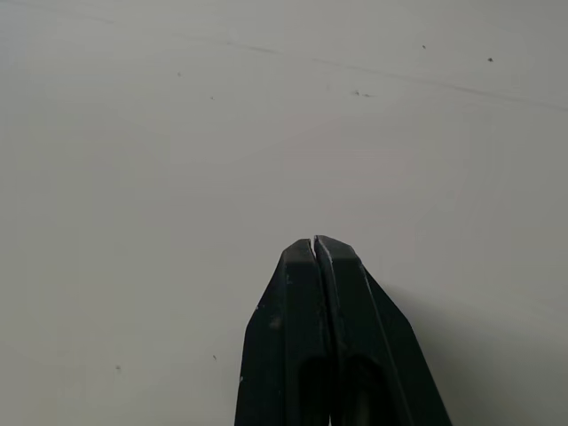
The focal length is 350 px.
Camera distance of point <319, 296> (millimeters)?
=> Looks like 68 mm.
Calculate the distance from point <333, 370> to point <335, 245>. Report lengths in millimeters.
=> I get 30 mm.
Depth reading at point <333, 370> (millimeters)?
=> 60 mm or so.
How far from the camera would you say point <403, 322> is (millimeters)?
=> The camera is 65 mm from point <403, 322>.
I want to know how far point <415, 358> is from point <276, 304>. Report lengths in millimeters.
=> I get 26 mm.
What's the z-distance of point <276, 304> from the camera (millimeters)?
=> About 68 mm.
